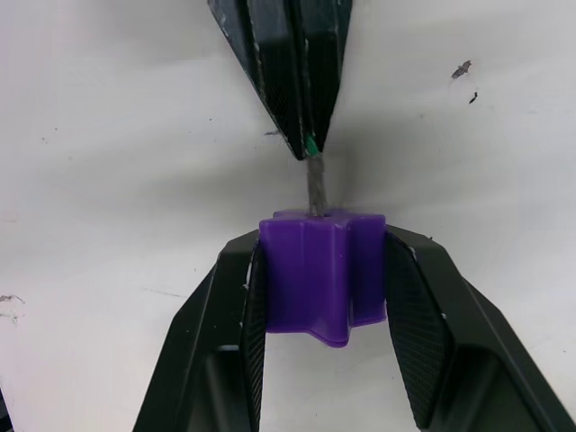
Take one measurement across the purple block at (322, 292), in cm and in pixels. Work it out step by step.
Real size ≈ 2.9 cm
Edge pixels: (322, 217), (322, 342)
Size in the image = 342 − 217 = 125 px
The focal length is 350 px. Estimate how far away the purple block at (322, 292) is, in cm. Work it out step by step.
Depth = focal length × real size / size in the image = 350 × 2.9 / 125 = 8.1 cm
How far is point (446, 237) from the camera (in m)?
0.11
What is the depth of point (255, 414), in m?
0.07
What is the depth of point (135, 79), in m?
0.10
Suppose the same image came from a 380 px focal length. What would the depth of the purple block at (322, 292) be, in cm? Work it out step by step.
Depth = focal length × real size / size in the image = 380 × 2.9 / 125 = 8.8 cm
